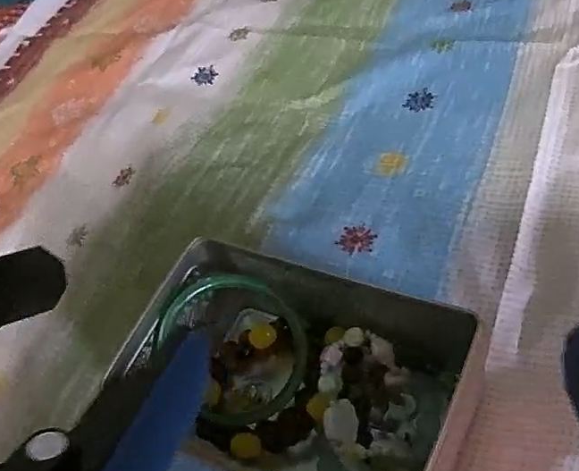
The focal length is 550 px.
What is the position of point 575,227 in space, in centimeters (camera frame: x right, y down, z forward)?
(15.1, -0.3, 26.4)

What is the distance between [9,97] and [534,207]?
535 millimetres

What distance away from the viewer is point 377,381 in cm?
24.7

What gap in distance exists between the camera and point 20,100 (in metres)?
0.525

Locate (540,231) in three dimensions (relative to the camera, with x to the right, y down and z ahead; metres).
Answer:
(0.132, -0.001, 0.270)

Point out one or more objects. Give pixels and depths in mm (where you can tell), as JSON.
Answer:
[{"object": "small metal tin", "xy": [456, 416], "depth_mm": 186}, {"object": "green bangle", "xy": [297, 353]}]

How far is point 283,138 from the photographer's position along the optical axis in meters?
0.375

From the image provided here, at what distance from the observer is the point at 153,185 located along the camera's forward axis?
37.8cm

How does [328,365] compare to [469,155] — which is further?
[469,155]

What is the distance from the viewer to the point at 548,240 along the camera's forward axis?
26.5 cm

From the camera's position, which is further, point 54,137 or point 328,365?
point 54,137

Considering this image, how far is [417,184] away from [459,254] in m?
0.056

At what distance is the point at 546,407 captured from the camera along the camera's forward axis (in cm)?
21.9

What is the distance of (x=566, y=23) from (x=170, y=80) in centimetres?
32.5

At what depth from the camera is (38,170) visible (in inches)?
17.22

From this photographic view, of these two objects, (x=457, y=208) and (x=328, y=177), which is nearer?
(x=457, y=208)

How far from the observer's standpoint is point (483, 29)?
0.376 m

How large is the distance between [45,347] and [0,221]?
148 millimetres
